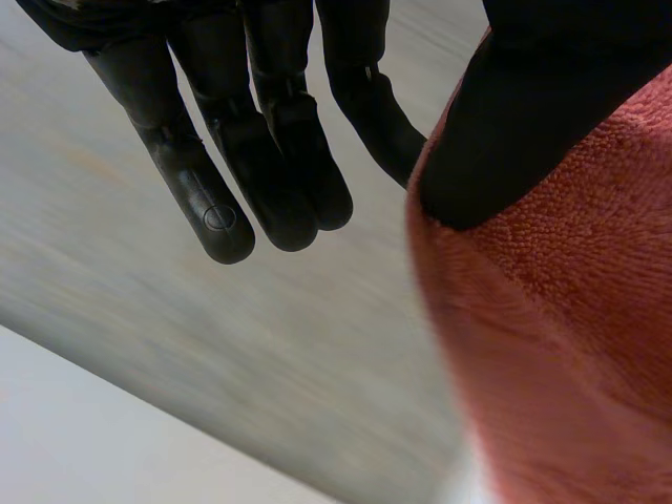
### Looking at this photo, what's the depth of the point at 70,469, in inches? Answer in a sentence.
In this image, the depth of the point at 70,469 is roughly 16.4 in.

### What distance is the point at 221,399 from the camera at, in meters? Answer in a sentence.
Seen from the camera, the point at 221,399 lies at a depth of 0.505 m.

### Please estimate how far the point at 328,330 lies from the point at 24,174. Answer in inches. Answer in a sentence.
Between the point at 328,330 and the point at 24,174, the distance is 16.3 in.

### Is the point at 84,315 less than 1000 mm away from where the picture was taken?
yes

